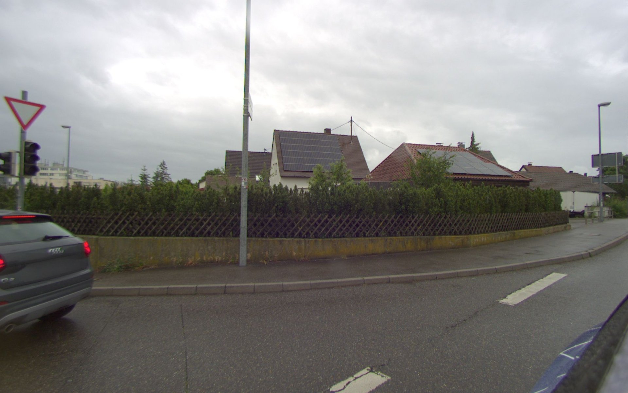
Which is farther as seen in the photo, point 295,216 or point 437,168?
point 437,168

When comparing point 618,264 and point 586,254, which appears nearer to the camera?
point 618,264

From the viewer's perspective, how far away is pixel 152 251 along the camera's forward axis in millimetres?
7745

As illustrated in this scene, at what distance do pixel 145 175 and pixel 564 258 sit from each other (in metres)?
41.0

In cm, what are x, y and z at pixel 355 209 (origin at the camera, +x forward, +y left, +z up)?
(824, -116, -41)

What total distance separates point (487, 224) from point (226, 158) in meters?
46.5

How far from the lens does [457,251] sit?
347 inches

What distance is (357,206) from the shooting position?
8.24 meters

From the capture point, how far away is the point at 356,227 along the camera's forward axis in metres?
8.26

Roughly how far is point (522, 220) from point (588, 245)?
202cm

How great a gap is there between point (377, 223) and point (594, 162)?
75.7ft

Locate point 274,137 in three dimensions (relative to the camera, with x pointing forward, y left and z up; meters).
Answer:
(33.97, 3.65, 5.59)

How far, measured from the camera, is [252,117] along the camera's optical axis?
7.67 meters

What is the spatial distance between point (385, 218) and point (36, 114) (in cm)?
924

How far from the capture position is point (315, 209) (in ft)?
26.7

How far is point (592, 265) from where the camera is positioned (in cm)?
731

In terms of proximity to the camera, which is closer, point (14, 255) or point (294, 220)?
point (14, 255)

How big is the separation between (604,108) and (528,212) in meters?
17.6

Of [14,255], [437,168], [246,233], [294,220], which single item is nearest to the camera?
[14,255]

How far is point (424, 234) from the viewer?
939 centimetres

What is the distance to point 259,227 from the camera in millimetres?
7908

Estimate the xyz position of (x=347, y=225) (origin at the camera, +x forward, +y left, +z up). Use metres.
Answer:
(8.16, -0.96, -0.80)

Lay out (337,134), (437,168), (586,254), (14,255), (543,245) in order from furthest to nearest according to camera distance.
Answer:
(337,134), (437,168), (543,245), (586,254), (14,255)
